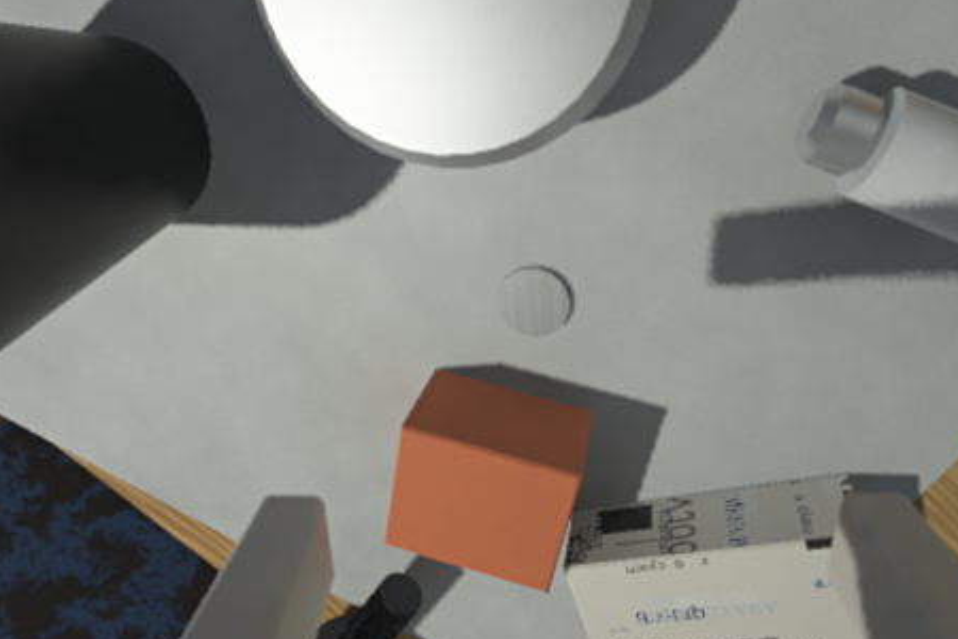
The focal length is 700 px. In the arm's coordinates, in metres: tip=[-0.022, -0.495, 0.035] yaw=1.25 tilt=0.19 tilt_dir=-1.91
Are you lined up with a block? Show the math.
Block: at (488, 478)
Spot straight below the gripper: (615, 298)
Error right in the picture ≈ -0.029 m
Error up in the picture ≈ -0.039 m
Picture right, in the arm's axes = (cos(yaw), sin(yaw)) = (cos(1.25), sin(1.25)) = (0.315, 0.949)
Picture up, in the arm's axes = (-sin(yaw), cos(yaw)) = (-0.949, 0.315)
Move = error right * picture right + error up * picture up = -0.029 * (0.315, 0.949) + (-0.039) * (-0.949, 0.315) = (0.028, -0.040) m
Target = tip + move = (-0.022, -0.495) + (0.028, -0.040) = (0.006, -0.535) m
Distance to move = sqrt(0.028^2 + (-0.040)^2) = 0.049 m
Lined up (within 0.02 m)? 0.049 >= 0.02, so no
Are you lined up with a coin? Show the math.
Coin: at (533, 301)
Spot straight below the gripper: (615, 298)
Error right in the picture ≈ -0.023 m
Error up in the picture ≈ -0.001 m
Picture right, in the arm's axes = (cos(yaw), sin(yaw)) = (cos(1.25), sin(1.25)) = (0.315, 0.949)
Picture up, in the arm's axes = (-sin(yaw), cos(yaw)) = (-0.949, 0.315)
Move = error right * picture right + error up * picture up = -0.023 * (0.315, 0.949) + (-0.001) * (-0.949, 0.315) = (-0.006, -0.022) m
Target = tip + move = (-0.022, -0.495) + (-0.006, -0.022) = (-0.028, -0.517) m
Distance to move = sqrt((-0.006)^2 + (-0.022)^2) = 0.023 m
Lined up (within 0.02 m)? 0.023 >= 0.02, so no
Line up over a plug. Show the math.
Plug: at (922, 162)
Spot straight below the gripper: (615, 298)
Error right in the picture ≈ 0.061 m
Error up in the picture ≈ 0.045 m
Picture right, in the arm's axes = (cos(yaw), sin(yaw)) = (cos(1.25), sin(1.25)) = (0.315, 0.949)
Picture up, in the arm's axes = (-sin(yaw), cos(yaw)) = (-0.949, 0.315)
Move = error right * picture right + error up * picture up = 0.061 * (0.315, 0.949) + 0.045 * (-0.949, 0.315) = (-0.023, 0.072) m
Target = tip + move = (-0.022, -0.495) + (-0.023, 0.072) = (-0.045, -0.423) m
Distance to move = sqrt((-0.023)^2 + 0.072^2) = 0.076 m
Lined up already (within 0.02 m)? 0.076 >= 0.02, so no
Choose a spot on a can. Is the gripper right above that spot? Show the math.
Can: at (454, 7)
Spot straight below the gripper: (615, 298)
Error right in the picture ≈ -0.033 m
Error up in the picture ≈ 0.075 m
Picture right, in the arm's axes = (cos(yaw), sin(yaw)) = (cos(1.25), sin(1.25)) = (0.315, 0.949)
Picture up, in the arm's axes = (-sin(yaw), cos(yaw)) = (-0.949, 0.315)
Move = error right * picture right + error up * picture up = -0.033 * (0.315, 0.949) + 0.075 * (-0.949, 0.315) = (-0.082, -0.008) m
Target = tip + move = (-0.022, -0.495) + (-0.082, -0.008) = (-0.104, -0.503) m
Distance to move = sqrt((-0.082)^2 + (-0.008)^2) = 0.082 m
Lined up (within 0.02 m)? 0.082 >= 0.02, so no
